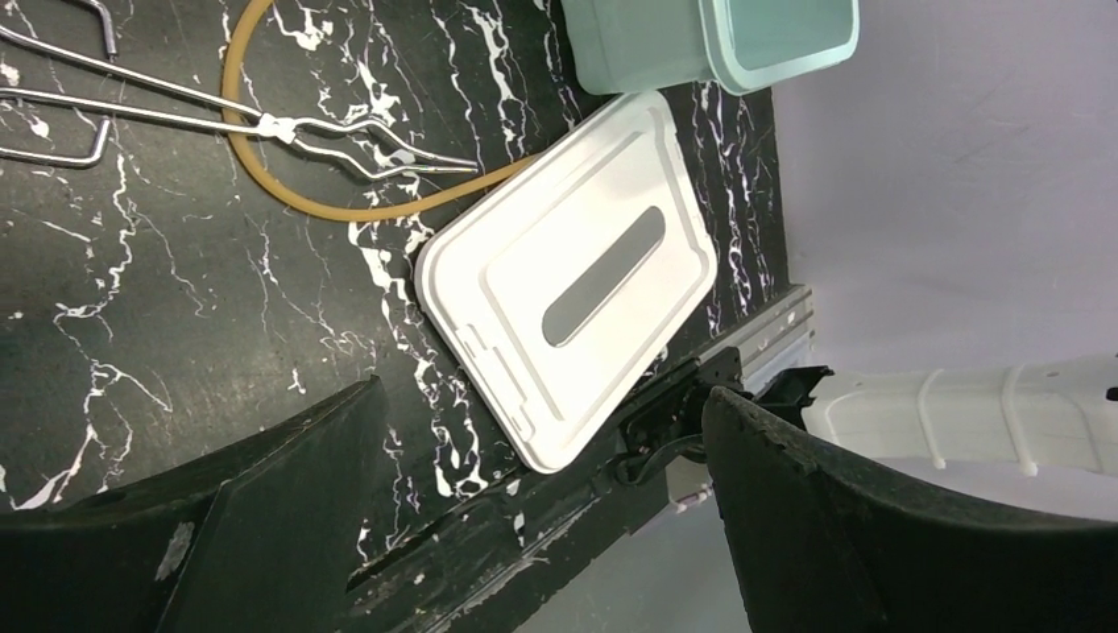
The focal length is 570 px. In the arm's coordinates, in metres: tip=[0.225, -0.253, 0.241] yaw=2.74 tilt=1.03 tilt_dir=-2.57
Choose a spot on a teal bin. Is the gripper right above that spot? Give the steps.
Teal bin: pixel (650, 45)
Where the gripper would land: (263, 327)
Gap right in the image ~ 0.216 m
Gap up in the image ~ 0.181 m
Image right, in the arm's axes = (cos(yaw), sin(yaw)) = (cos(2.74), sin(2.74)) = (-0.920, 0.391)
Image up, in the arm's axes = (-sin(yaw), cos(yaw)) = (-0.391, -0.920)
Move = gap right * image right + gap up * image up = 0.216 * (-0.920, 0.391) + 0.181 * (-0.391, -0.920) = (-0.269, -0.082) m
New position = tip + move = (0.225, -0.253) + (-0.269, -0.082) = (-0.044, -0.335) m
Length of the move = sqrt((-0.269)**2 + (-0.082)**2) = 0.281 m
Lined up (within 0.02 m)? 0.281 >= 0.02, so no
